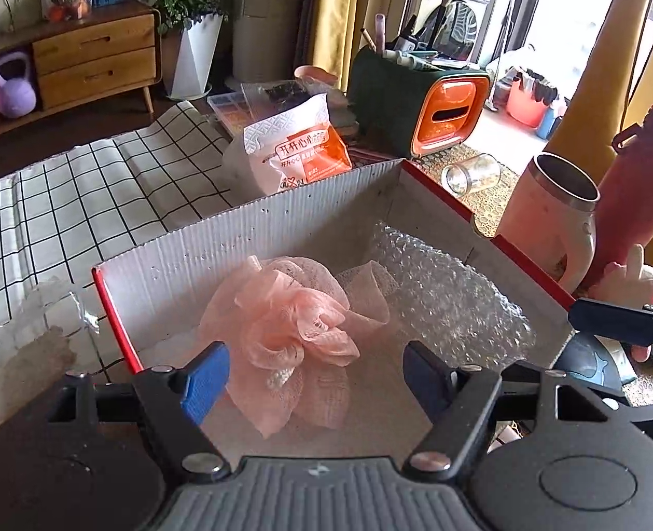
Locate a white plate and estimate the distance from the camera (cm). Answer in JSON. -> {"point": null, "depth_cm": null}
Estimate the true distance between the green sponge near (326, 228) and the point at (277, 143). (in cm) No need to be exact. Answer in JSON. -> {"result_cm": null}
